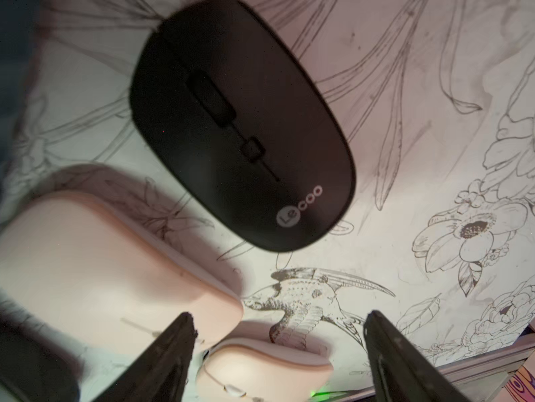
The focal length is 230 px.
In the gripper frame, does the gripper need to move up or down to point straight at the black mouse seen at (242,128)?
Up.
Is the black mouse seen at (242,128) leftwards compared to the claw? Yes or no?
Yes.
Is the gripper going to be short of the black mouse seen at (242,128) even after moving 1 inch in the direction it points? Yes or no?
No.
